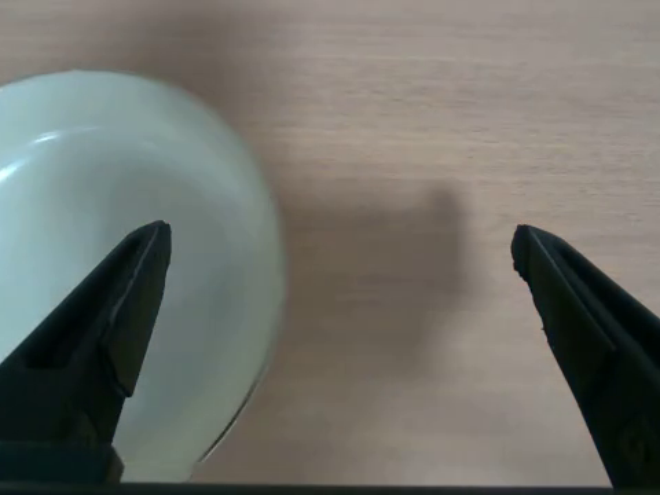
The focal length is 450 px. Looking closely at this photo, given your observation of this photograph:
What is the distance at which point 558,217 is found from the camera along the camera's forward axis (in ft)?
0.57

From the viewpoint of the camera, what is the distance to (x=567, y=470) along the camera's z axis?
14.9cm

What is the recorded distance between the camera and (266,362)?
157mm

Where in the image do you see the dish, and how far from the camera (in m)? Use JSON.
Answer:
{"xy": [11, 248], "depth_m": 0.165}

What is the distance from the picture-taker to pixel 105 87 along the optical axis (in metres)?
0.17

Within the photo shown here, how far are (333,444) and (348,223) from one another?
0.08 m

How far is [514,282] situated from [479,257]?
1.5 centimetres

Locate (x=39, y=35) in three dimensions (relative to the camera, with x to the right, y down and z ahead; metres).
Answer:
(-0.131, -0.096, 0.196)

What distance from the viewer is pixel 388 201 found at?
0.573 feet

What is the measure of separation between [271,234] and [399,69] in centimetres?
9.0

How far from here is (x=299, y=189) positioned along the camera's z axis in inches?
6.91

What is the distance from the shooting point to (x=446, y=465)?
0.15 metres

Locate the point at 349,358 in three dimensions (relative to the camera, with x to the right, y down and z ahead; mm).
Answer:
(7, 39, 158)

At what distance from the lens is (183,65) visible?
19.1 cm

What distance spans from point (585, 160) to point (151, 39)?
18.9 centimetres
